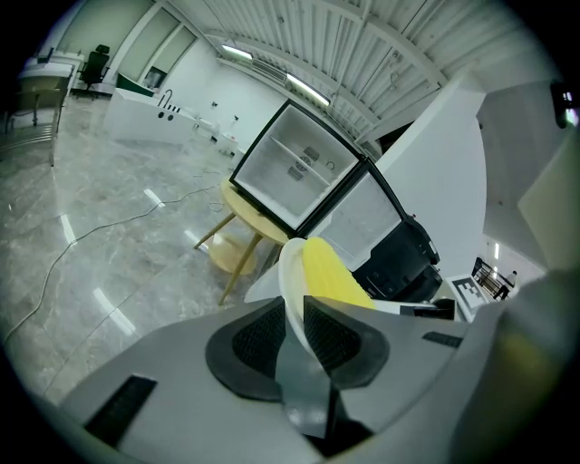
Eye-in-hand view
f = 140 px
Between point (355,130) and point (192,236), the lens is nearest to point (192,236).
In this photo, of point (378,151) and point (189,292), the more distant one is point (378,151).
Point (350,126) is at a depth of 296.9 cm.
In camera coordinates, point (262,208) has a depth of 63.2 cm.
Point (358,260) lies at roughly 67.3 cm from the camera.
